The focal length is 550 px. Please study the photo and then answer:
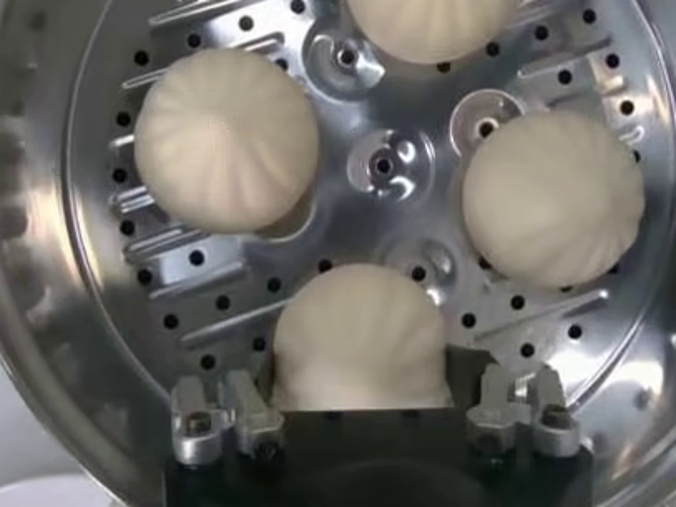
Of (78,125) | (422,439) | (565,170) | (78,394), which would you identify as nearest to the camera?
(422,439)

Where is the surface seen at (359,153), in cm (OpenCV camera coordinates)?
(1.0, -4.4, 24.3)

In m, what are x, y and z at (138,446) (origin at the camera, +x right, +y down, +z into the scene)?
(-0.066, 0.064, 0.183)

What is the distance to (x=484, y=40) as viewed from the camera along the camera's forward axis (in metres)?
0.220

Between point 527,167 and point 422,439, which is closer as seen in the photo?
point 422,439

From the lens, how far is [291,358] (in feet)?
0.752

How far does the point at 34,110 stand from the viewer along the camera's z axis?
209 mm

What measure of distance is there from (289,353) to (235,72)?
0.113 metres

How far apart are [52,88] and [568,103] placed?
0.713 ft

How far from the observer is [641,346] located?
0.227m

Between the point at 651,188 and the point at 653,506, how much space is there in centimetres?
12.8

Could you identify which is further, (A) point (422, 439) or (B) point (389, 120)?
(B) point (389, 120)

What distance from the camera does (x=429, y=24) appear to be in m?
0.208

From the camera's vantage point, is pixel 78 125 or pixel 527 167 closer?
pixel 527 167

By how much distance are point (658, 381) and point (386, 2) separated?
0.596ft

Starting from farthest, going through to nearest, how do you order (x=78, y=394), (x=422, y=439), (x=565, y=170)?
(x=565, y=170) → (x=78, y=394) → (x=422, y=439)

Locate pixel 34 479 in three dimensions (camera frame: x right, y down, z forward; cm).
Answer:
(-20.2, 15.0, 36.7)

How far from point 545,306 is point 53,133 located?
0.222 meters

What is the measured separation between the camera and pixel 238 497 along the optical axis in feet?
0.430

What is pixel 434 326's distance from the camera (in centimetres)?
23.4

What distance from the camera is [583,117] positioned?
0.707ft

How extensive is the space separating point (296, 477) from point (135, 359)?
0.427ft

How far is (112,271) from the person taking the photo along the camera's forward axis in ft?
0.788
